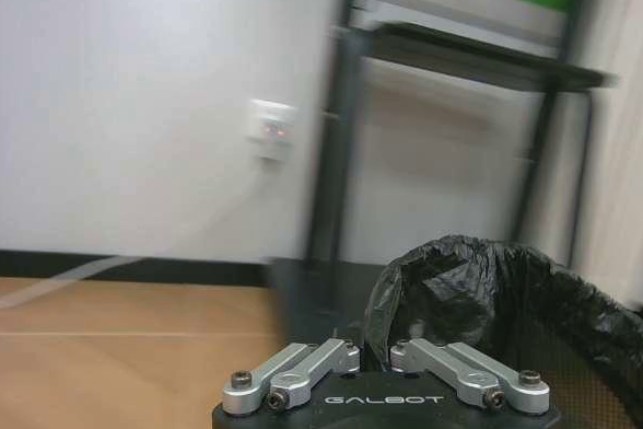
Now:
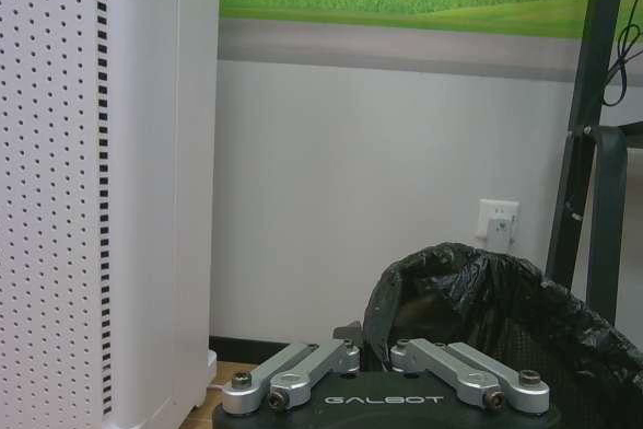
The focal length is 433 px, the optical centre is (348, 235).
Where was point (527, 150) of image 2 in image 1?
[297, 53]
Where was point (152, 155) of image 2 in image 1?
out of view
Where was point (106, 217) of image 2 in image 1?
out of view
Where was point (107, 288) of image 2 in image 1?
out of view
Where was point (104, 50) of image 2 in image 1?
out of view
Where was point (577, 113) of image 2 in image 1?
[335, 15]
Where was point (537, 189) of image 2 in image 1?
[307, 94]
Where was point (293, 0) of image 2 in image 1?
out of view
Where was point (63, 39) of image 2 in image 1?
out of view
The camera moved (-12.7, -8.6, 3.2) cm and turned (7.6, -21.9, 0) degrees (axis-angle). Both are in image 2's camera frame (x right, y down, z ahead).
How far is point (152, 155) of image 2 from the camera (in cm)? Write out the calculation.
Same point in image 1: out of view, so can't triangulate
Depth by eye ≈ 52.2 cm
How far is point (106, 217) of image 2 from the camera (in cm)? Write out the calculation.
Same point in image 1: out of view, so can't triangulate
Depth by eye ≈ 48.6 cm
